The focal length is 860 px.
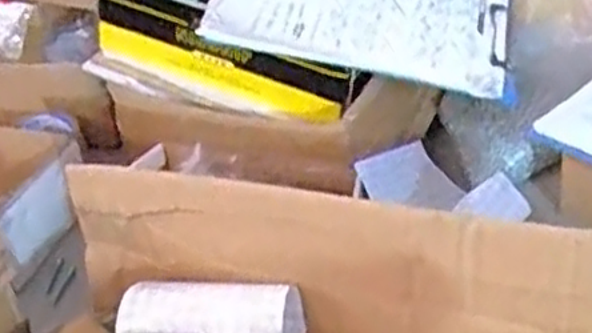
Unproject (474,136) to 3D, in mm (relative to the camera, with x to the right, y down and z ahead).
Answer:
(197, -33, 949)

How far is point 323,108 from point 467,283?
0.37 meters

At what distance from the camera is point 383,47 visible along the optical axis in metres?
0.86

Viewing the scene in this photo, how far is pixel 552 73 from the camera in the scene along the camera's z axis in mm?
912

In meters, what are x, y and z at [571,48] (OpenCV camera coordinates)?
(0.299, -0.128, 0.929)

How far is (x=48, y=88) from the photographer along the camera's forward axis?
102.0cm

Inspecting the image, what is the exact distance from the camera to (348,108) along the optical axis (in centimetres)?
86.9

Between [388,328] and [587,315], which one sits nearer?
[587,315]

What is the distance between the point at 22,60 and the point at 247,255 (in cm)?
48.7

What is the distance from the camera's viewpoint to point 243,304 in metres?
0.62

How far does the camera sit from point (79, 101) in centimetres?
101.8

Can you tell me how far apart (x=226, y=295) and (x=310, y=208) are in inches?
3.54

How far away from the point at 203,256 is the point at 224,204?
5.4 cm

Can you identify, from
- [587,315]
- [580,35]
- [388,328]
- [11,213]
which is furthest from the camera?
[580,35]

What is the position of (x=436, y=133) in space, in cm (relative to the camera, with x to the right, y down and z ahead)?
(16.6, -3.9, 101.3)

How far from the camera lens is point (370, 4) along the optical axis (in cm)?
91.5

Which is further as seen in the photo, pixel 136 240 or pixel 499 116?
pixel 499 116

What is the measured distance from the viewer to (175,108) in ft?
3.22

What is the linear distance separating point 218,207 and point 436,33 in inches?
14.32

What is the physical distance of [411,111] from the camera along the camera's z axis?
3.101ft

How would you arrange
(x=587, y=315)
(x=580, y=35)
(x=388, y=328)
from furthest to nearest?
(x=580, y=35) > (x=388, y=328) > (x=587, y=315)

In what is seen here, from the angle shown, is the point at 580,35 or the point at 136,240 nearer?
the point at 136,240

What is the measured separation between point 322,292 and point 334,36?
1.011ft
